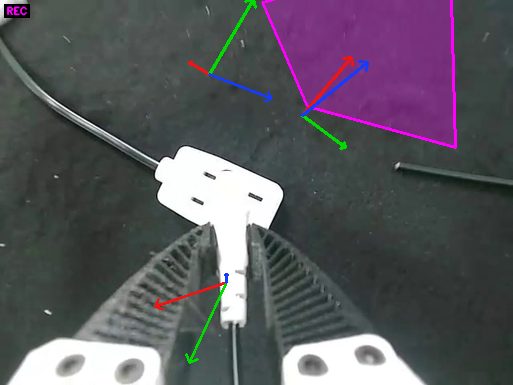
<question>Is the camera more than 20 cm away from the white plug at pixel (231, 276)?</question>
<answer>no</answer>
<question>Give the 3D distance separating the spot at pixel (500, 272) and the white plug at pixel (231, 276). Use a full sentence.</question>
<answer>The distance of the spot at pixel (500, 272) from the white plug at pixel (231, 276) is about 12.6 cm.</answer>
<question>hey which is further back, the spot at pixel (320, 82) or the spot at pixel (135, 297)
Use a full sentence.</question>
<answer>Between the spot at pixel (320, 82) and the spot at pixel (135, 297), the more distant from the lens is the spot at pixel (320, 82).</answer>
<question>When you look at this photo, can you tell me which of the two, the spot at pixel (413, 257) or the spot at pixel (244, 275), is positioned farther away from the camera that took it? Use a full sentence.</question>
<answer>Depth comparison of the spot at pixel (413, 257) and the spot at pixel (244, 275): the farther is the spot at pixel (413, 257).</answer>
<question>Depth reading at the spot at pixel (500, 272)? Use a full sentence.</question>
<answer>From the lens, the spot at pixel (500, 272) is about 16.4 cm away.</answer>
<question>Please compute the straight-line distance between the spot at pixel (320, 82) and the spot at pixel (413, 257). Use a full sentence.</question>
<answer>The direct distance between the spot at pixel (320, 82) and the spot at pixel (413, 257) works out to 9.4 cm.</answer>
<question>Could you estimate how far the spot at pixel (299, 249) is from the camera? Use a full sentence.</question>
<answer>The spot at pixel (299, 249) lies at roughly 16.8 cm from the camera.</answer>
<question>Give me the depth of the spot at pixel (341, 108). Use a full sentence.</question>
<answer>From the viewpoint of this photo, the spot at pixel (341, 108) is 17.9 cm away.</answer>
